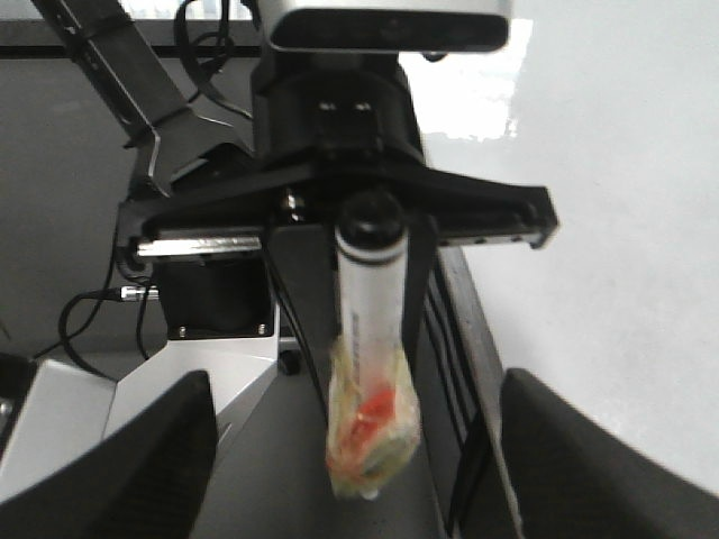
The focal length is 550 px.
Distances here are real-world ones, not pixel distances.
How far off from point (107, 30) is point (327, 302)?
309 millimetres

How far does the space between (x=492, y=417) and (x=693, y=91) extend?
0.251 metres

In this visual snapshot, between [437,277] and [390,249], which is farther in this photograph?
[437,277]

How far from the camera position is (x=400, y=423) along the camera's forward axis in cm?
13.9

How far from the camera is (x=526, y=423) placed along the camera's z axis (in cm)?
9.4

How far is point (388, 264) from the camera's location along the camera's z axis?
0.117 metres

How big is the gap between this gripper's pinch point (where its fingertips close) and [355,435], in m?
0.026

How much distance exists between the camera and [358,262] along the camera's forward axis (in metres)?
0.116

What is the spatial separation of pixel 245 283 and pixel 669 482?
41.8 centimetres

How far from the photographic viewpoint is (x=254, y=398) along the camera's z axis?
487 millimetres

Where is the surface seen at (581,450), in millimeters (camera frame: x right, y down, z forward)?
(31, 27, 78)

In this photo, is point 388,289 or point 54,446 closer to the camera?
point 388,289

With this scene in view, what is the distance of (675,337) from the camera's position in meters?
0.286

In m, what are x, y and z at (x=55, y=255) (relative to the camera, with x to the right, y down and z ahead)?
(-0.758, -0.006, 1.363)

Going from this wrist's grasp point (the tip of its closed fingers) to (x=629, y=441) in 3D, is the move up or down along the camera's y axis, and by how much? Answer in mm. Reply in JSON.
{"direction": "down", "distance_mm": 58}

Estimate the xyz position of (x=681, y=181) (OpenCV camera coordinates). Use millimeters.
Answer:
(192, -46, 336)

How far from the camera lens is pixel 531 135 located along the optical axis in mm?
455

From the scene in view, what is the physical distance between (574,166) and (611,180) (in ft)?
0.120

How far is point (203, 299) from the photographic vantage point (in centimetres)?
46.6

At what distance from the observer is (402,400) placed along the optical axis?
0.141 metres

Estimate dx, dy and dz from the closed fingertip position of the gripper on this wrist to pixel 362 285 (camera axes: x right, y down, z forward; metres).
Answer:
(-0.001, -0.026, 0.004)

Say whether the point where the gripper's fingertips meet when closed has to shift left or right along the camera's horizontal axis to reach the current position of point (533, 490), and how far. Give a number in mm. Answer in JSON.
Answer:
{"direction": "right", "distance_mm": 28}

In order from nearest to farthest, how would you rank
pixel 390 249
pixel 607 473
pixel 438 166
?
pixel 607 473 < pixel 390 249 < pixel 438 166

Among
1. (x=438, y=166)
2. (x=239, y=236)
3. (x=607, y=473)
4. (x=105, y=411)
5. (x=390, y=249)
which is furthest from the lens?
(x=438, y=166)

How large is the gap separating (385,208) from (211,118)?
1.134 feet

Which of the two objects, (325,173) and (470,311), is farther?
(470,311)

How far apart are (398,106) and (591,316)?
19.7 centimetres
